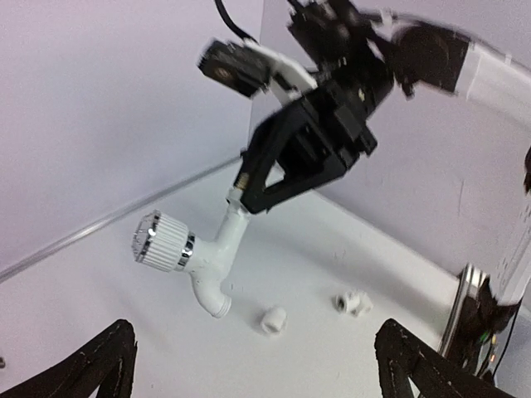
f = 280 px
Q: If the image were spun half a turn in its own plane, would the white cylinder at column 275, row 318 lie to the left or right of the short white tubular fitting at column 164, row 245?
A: Left
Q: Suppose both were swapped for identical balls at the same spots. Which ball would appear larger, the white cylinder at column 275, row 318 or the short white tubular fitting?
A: The short white tubular fitting
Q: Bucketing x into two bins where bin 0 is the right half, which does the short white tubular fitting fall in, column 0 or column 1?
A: Column 1
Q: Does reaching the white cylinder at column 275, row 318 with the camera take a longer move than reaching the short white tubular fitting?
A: Yes
